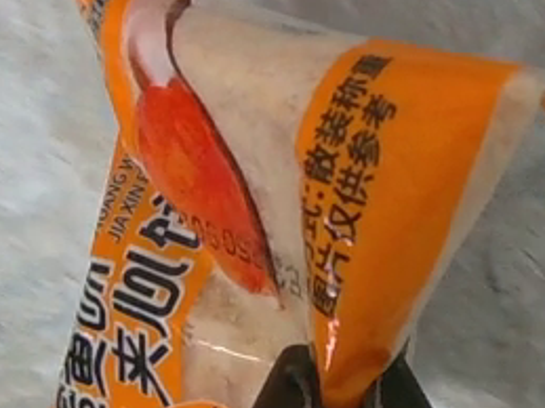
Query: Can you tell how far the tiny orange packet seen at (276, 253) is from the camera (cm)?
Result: approximately 9.4 cm
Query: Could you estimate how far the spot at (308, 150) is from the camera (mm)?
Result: approximately 79 mm
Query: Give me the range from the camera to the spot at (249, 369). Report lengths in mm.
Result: approximately 111 mm
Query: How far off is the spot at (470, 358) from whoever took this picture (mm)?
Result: approximately 141 mm
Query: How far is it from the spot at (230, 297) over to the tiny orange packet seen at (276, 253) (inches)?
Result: approximately 0.7 in
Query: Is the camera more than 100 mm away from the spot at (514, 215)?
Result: yes
